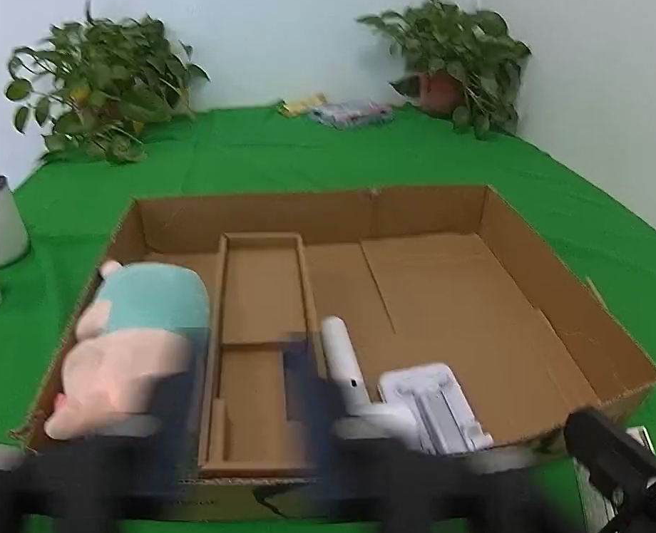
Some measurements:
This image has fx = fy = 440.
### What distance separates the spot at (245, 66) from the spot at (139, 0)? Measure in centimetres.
Approx. 34.7 centimetres.

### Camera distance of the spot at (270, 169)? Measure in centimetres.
Approx. 75.7 centimetres.

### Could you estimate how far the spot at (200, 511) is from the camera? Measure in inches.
Approx. 9.1 inches.

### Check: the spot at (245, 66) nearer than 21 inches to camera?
No.

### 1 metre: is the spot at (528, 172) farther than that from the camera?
No.

